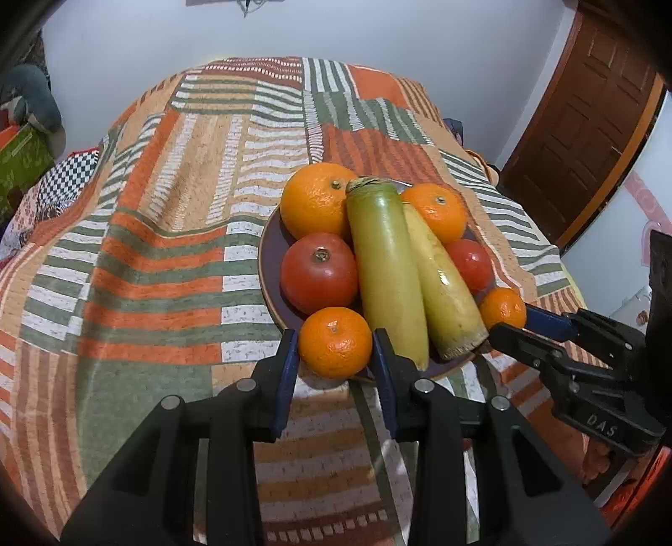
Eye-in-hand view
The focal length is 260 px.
Which is nearest the camera out of the dark round plate at column 266, row 253 and pixel column 187, row 88?

the dark round plate at column 266, row 253

Which is nearest the camera out of pixel column 241, row 66 and the small mandarin at column 336, row 342?

the small mandarin at column 336, row 342

Which is nearest the camera out of pixel column 334, row 323 and pixel column 331, row 107?

pixel column 334, row 323

Which is nearest the camera out of pixel column 253, row 434 and pixel column 307, row 402?

pixel column 253, row 434

What depth would a depth sensor at the camera report for pixel column 132, row 269?

0.151 meters

If I drew a straight line from the small mandarin at column 336, row 342 to pixel column 187, row 88, how long would it be?

0.395 meters

